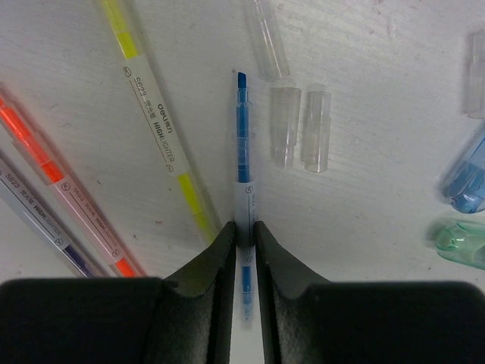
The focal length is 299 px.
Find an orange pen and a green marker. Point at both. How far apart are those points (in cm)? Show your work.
Orange pen: at (64, 193), depth ≈ 13.1 cm
Green marker: at (459, 243), depth ≈ 15.1 cm
Gap in the image plane ≈ 19.1 cm
Depth gap = 15.1 − 13.1 = 2.0 cm
Distance = √(gap in the image plane² + depth gap²) = √(19.1² + 2.0²) = 19.2 cm
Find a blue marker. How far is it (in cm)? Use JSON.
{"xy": [464, 183], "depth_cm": 13.8}
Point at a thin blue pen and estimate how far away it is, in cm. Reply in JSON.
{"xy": [242, 148], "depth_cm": 12.7}
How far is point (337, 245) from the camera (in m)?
0.160
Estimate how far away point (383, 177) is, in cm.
14.2
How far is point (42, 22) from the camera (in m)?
0.104
